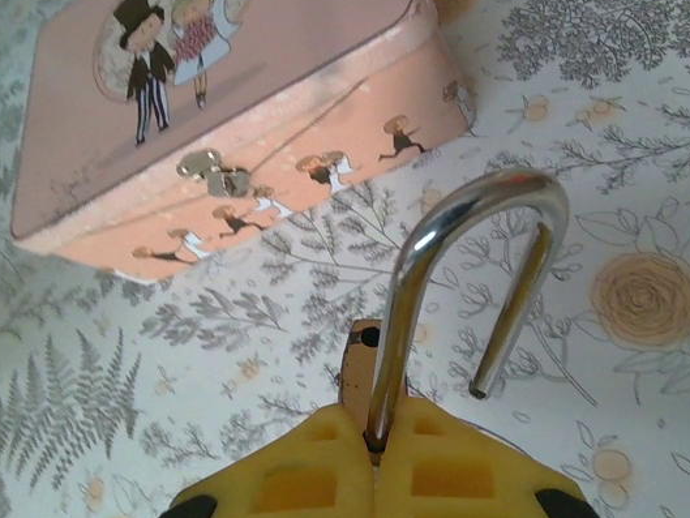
- Could you work out the distance between the padlock at (x=401, y=308) and the surface at (x=50, y=465)?
1: 195 millimetres
2: 339 millimetres
- 2
- Between the padlock at (x=401, y=308) and the surface at (x=69, y=17), which is nearer the lens?
1: the surface at (x=69, y=17)
2: the padlock at (x=401, y=308)
- 2
- Can you measure the surface at (x=548, y=338) to the surface at (x=618, y=221)?
1: 32 millimetres
2: 59 millimetres
- 2
- Which has more distance from the camera: the surface at (x=221, y=508) or the surface at (x=51, y=504)?
1: the surface at (x=51, y=504)
2: the surface at (x=221, y=508)
- 1
